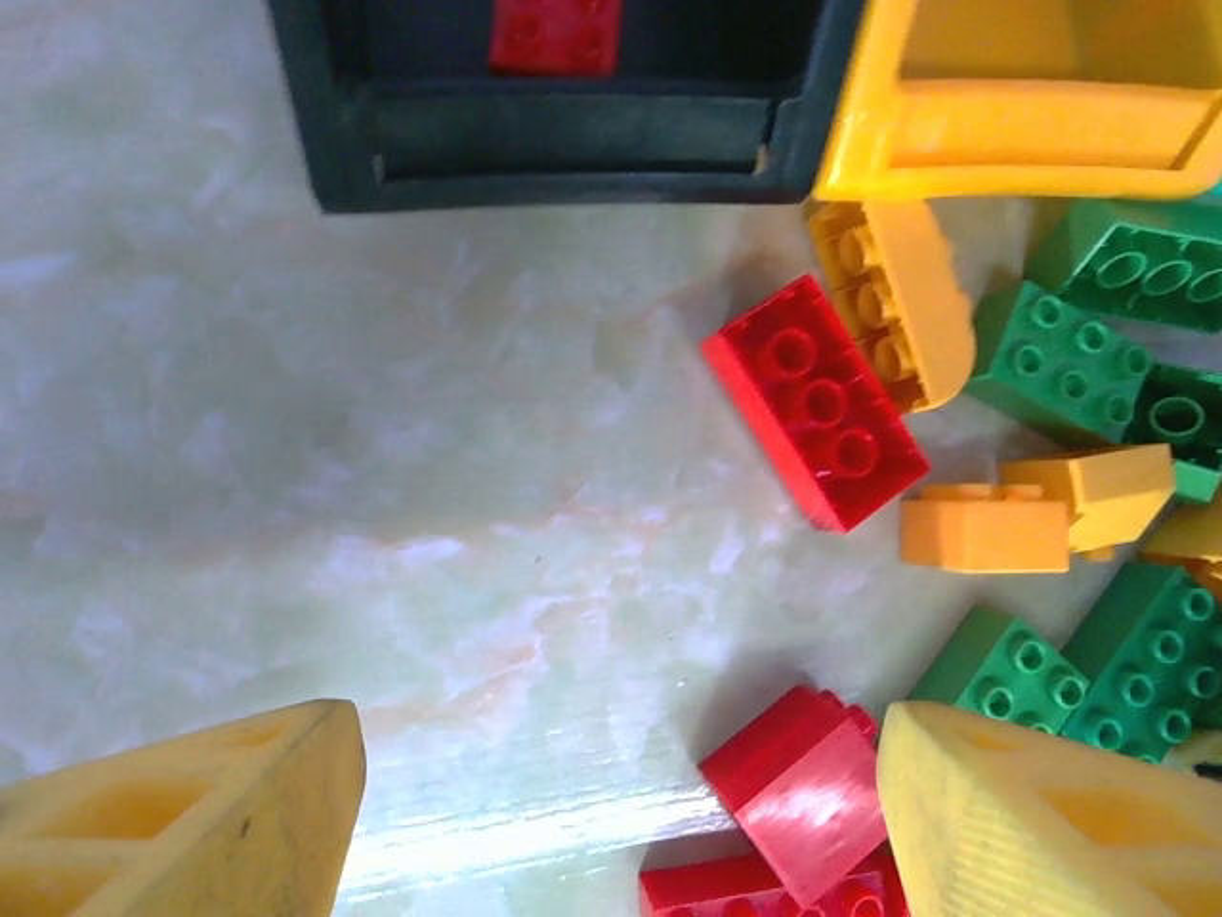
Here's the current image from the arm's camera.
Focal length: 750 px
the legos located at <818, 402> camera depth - 204 mm
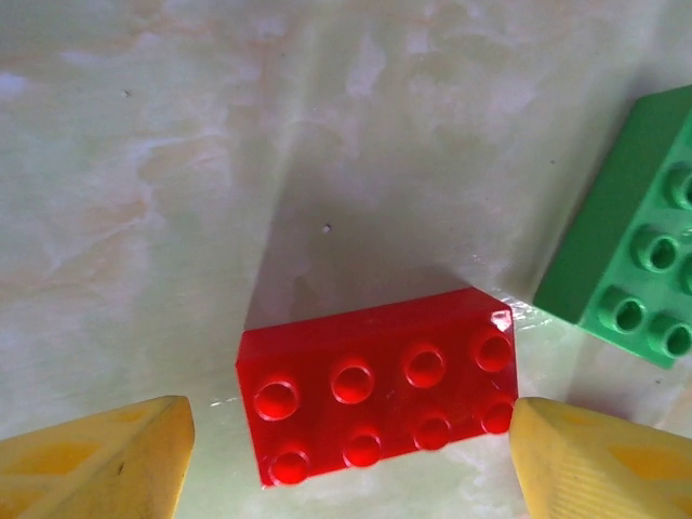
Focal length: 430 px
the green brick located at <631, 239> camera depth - 100 mm
